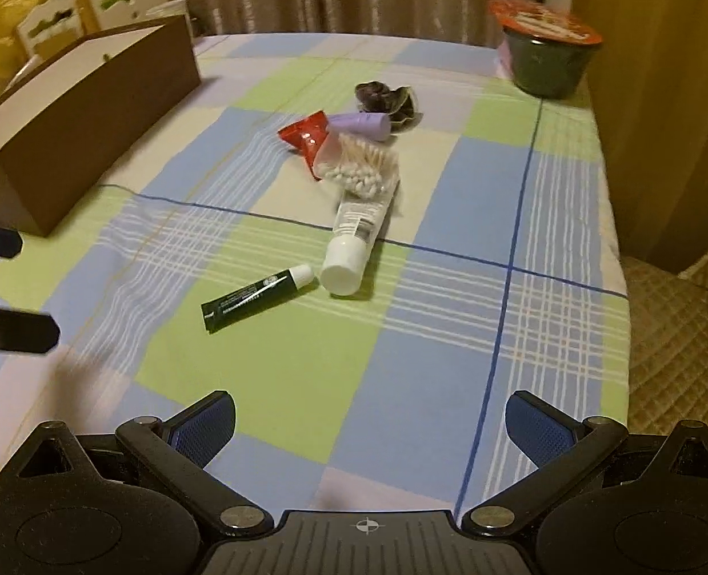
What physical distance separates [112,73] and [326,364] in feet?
1.39

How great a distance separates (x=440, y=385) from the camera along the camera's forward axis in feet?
0.81

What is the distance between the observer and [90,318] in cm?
30.0

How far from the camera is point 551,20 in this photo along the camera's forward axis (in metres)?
0.42

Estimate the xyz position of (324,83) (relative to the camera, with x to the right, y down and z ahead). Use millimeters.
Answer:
(-40, -268, 516)

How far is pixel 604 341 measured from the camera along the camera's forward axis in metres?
0.25

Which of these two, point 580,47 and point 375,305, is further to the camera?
point 580,47

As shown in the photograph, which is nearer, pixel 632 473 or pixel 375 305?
pixel 632 473

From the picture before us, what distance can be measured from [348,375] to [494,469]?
0.10 metres

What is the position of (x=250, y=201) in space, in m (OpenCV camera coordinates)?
(-0.093, -0.077, 0.372)

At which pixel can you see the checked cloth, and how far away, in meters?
(265, 381), 0.256 meters

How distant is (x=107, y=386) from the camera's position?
0.26 metres

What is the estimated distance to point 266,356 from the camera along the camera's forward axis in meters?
0.27

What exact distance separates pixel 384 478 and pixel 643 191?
2.528ft

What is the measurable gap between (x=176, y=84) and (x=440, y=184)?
16.13 inches

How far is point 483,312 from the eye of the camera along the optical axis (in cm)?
27.6

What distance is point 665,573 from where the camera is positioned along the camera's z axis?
0.03 m

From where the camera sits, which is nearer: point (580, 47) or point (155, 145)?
point (580, 47)
